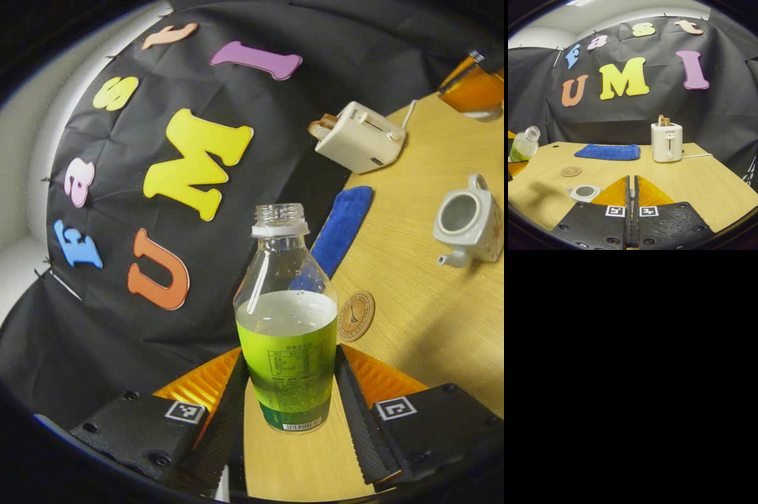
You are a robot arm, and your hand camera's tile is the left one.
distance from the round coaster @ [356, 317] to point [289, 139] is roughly 544 millimetres
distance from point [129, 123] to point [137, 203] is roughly 348 millimetres
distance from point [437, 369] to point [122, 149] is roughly 971 millimetres
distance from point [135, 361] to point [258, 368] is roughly 925 millimetres
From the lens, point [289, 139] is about 553 millimetres away.
